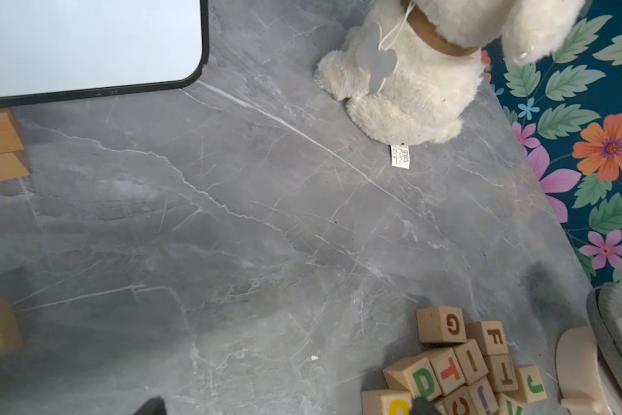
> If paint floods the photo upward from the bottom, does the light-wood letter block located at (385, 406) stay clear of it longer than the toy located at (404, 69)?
no
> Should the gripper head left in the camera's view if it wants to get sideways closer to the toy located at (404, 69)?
no
